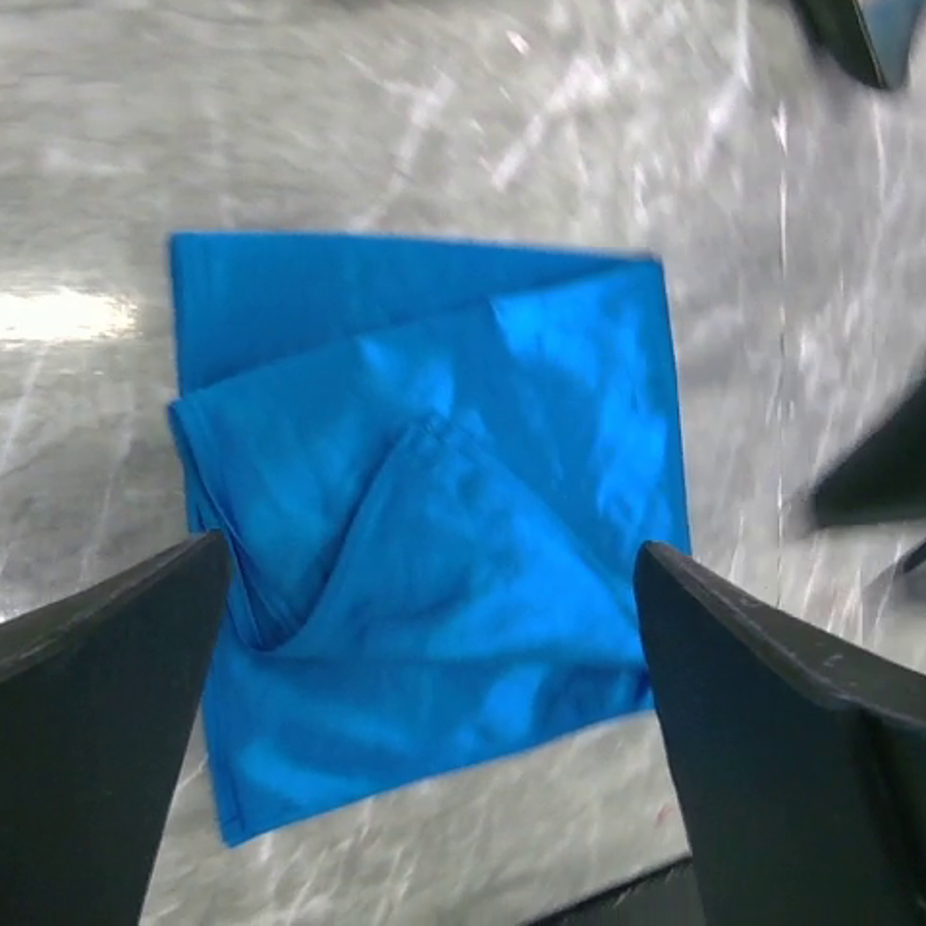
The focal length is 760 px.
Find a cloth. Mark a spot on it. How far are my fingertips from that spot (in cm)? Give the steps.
Where the fingertips would meet: at (428, 557), depth: about 14.9 cm
Cloth: at (429, 429), depth: about 33.3 cm
Ahead = object depth - fingertip depth = 33.3 - 14.9 = 18.4 cm
Right of the fingertips: about -0.7 cm
Down from the fingertips: about -3.5 cm
Distance = sqrt(ahead^2 + right^2 + down^2) = sqrt(18.4^2 + (-0.7)^2 + (-3.5)^2) = 18.7 cm
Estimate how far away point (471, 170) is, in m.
0.336
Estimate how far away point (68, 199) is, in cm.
26.3
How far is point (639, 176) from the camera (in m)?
0.382
